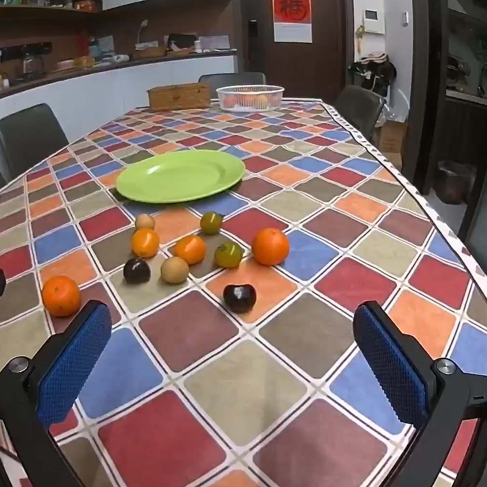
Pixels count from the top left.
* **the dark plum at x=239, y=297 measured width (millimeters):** 28
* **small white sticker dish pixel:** can't see any small white sticker dish
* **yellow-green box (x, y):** yellow-green box not visible
